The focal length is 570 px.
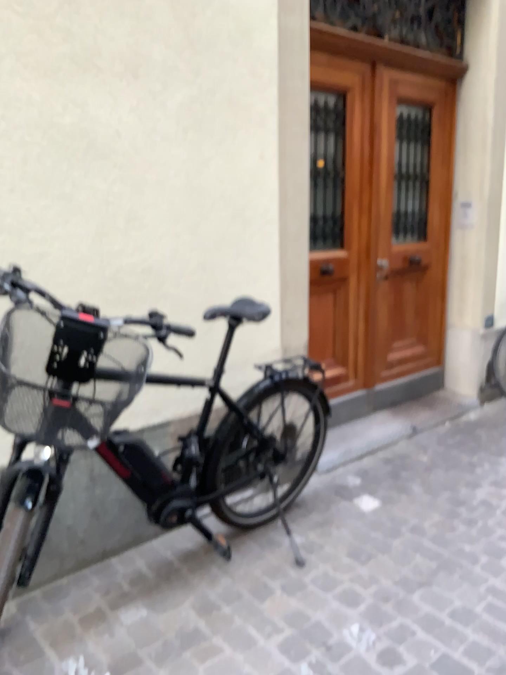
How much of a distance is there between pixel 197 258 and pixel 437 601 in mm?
1588

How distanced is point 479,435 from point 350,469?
0.95 metres

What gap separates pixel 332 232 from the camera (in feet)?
10.9

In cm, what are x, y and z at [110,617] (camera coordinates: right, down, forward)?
(-49, 97, 196)

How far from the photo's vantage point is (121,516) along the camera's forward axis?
2326 mm

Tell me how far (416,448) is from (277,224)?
1.55 m

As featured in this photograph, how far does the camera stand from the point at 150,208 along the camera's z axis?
7.24 ft

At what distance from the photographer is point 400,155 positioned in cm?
359

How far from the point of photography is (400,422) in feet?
11.8

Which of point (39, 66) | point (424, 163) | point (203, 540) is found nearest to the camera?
point (39, 66)

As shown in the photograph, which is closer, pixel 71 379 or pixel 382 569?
pixel 71 379

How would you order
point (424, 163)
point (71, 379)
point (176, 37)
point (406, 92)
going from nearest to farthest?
point (71, 379) → point (176, 37) → point (406, 92) → point (424, 163)

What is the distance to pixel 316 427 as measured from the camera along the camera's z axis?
254cm

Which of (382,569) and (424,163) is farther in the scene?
(424,163)

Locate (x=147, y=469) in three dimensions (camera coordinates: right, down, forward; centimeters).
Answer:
(-36, 46, 195)

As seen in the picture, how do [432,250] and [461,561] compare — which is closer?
[461,561]

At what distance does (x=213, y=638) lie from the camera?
1865mm

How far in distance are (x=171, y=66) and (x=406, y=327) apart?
2.42 meters

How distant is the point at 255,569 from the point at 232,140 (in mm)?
1740

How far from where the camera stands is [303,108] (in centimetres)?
261

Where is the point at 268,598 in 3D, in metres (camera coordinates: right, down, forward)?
(0.05, 0.94, 2.04)

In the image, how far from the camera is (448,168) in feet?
12.6

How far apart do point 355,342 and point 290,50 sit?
1.74 m
